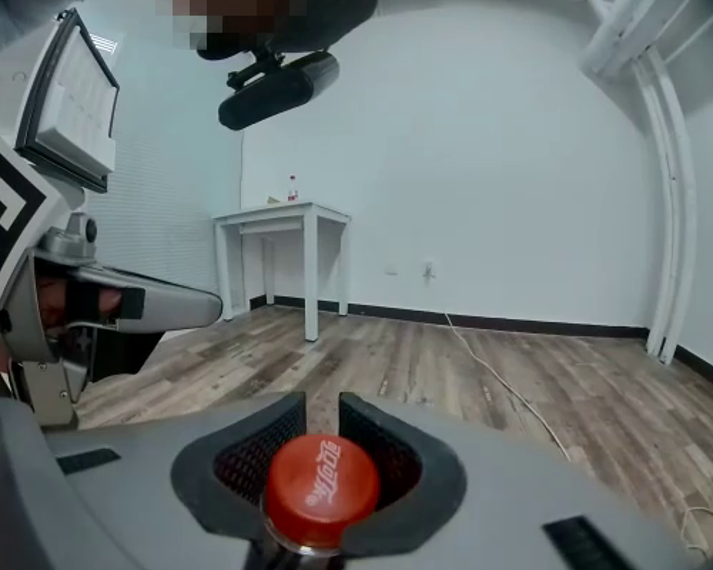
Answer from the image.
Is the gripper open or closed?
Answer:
It is closed around a bottle with a red cap.
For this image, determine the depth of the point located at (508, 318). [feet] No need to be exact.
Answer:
4 ft
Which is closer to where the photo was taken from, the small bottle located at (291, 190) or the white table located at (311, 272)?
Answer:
The white table
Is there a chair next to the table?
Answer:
No, there isn't.
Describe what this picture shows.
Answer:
A gripper holds a bottle with a red cap in a white-walled room with a wood-look floor and a white table near the far wall.
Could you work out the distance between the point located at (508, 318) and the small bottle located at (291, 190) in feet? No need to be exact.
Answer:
5 ft
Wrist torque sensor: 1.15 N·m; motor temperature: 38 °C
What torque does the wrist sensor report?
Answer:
1.15 N·m
